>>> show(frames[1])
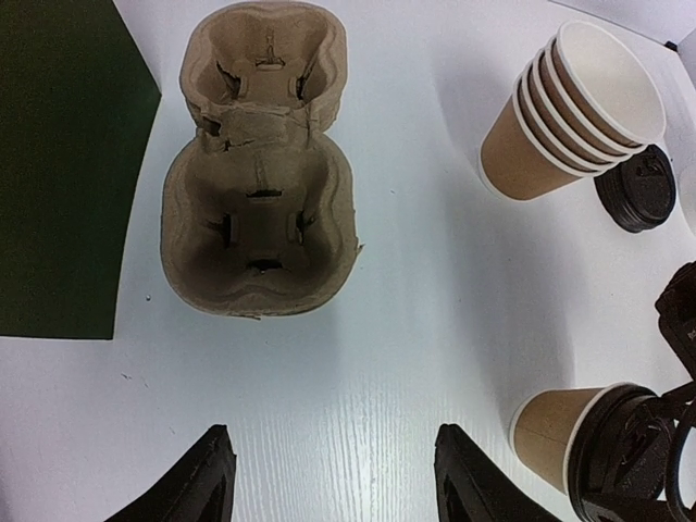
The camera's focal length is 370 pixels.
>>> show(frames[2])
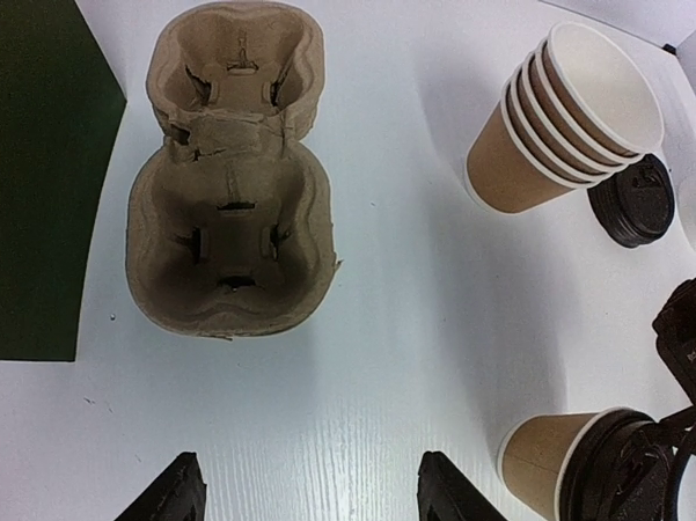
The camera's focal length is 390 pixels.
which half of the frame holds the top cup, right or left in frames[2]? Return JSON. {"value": "right"}
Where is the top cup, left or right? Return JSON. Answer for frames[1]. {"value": "right"}
